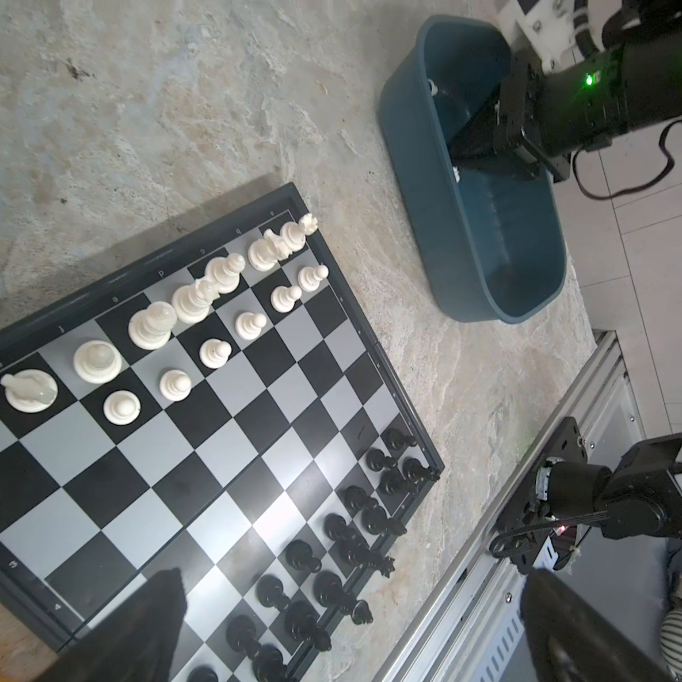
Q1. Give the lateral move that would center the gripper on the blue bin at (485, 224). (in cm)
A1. My estimate is 15.8 centimetres right.

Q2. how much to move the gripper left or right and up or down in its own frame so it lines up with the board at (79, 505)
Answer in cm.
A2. Go 13.1 centimetres left and 5.2 centimetres down.

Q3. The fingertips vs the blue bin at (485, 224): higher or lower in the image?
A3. In the image, the fingertips appear lower than the blue bin at (485, 224).

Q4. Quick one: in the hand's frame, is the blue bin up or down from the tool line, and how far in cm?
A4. Go 2.7 centimetres up.

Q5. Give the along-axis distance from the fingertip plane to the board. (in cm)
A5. About 8.0 centimetres.

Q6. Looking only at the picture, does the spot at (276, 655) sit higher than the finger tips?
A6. No.

